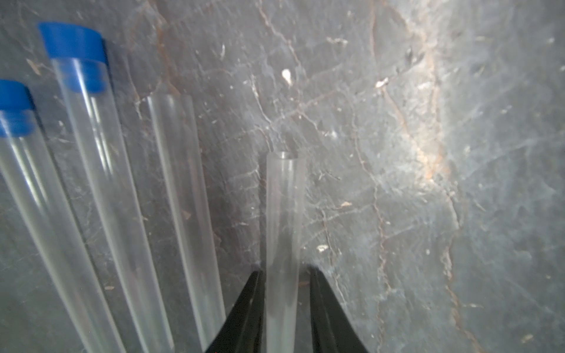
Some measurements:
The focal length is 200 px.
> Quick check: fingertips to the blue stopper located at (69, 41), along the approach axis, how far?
Along where the gripper points, the separation between its tips and the blue stopper located at (69, 41) is 2.1 cm.
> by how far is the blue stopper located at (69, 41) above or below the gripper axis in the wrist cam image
The up/down offset of the blue stopper located at (69, 41) from the tool axis, in the gripper's frame, is 9.5 cm up.
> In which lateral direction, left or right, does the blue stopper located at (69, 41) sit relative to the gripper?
With respect to the fingers, the blue stopper located at (69, 41) is located on the left.
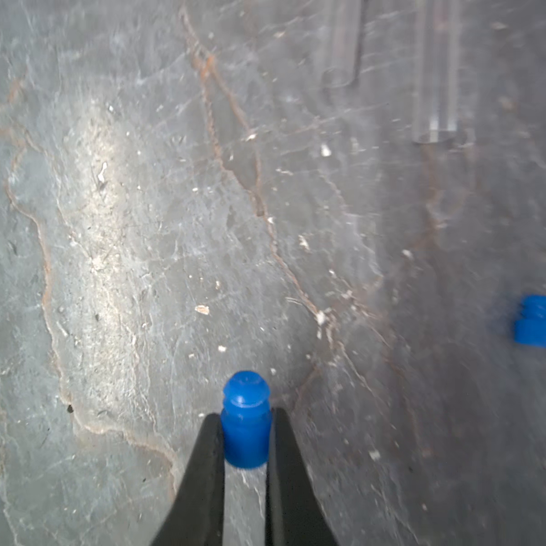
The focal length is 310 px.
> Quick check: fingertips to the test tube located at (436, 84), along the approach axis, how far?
Along where the gripper points, the separation between its tips and the test tube located at (436, 84) is 9.8 cm.
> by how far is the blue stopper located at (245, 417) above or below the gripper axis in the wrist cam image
The up/down offset of the blue stopper located at (245, 417) from the tool axis, in the gripper's frame, is 1.3 cm up.
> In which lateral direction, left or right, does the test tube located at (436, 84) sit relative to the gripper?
With respect to the fingers, the test tube located at (436, 84) is located on the right.
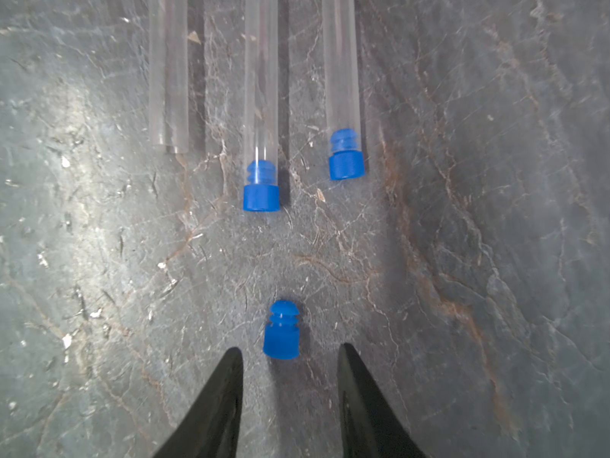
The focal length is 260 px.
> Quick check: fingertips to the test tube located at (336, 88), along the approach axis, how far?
Along where the gripper points, the separation between its tips and the test tube located at (336, 88) is 7.3 cm.
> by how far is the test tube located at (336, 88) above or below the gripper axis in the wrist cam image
The up/down offset of the test tube located at (336, 88) from the tool axis, in the gripper's frame, is 8.6 cm up.
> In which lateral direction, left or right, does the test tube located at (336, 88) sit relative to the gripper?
With respect to the fingers, the test tube located at (336, 88) is located on the right.
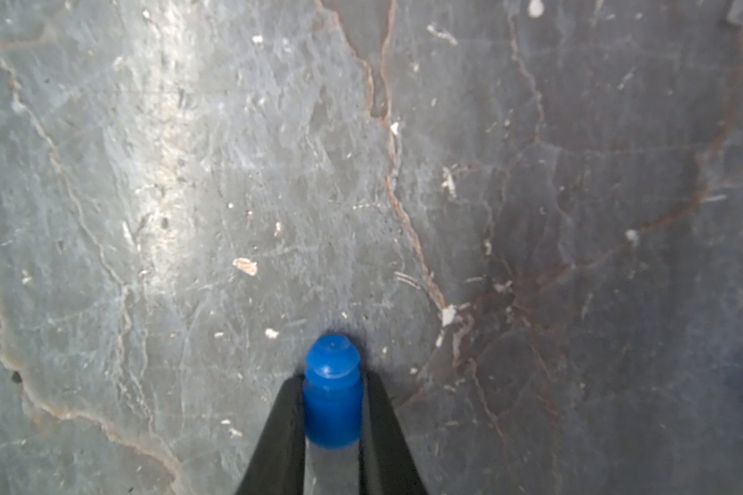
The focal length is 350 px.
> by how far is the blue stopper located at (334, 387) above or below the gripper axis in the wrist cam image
The up/down offset of the blue stopper located at (334, 387) from the tool axis, in the gripper's frame, is 1.2 cm up.
